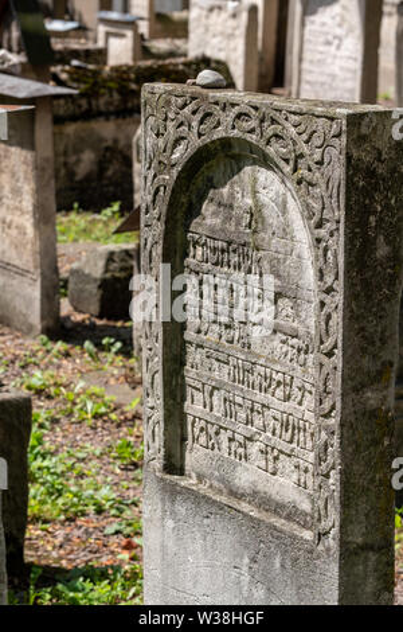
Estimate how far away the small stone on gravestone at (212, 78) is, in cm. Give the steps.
Opposite edges: (195, 80), (226, 81)
Actual size: about 11.3 cm
Size in the image = sqrt((226 - 195)^2 + (81 - 80)^2) = 31 px
Focal length: about 1720 px
Distance = focal length * actual size / size in the image = 1720 * 11.3 / 31 = 627.0 cm
